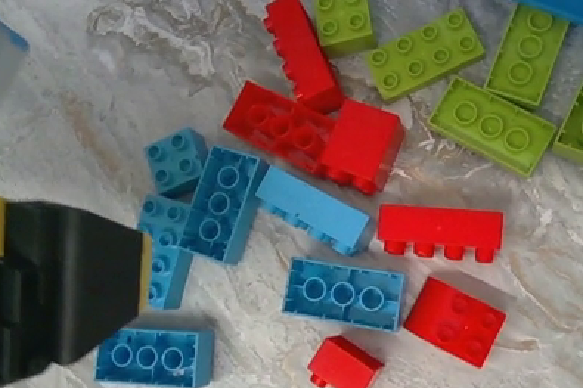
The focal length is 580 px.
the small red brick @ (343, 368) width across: 3.3 cm
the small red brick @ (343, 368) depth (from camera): 29.7 cm
